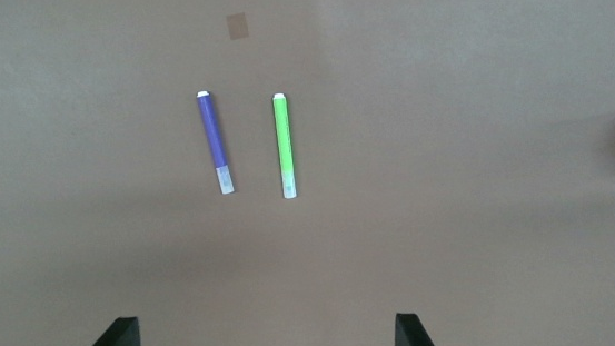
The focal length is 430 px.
Prompt: If the robot was trying to centre the purple pen located at 208,114, did its aim overshoot to the right?
(A) no
(B) yes
Response: B

Prompt: If the robot's leftward approach in the camera view was meant to end in line with the purple pen located at 208,114, which error did it make, overshot or stopped short?
(A) overshot
(B) stopped short
Response: B

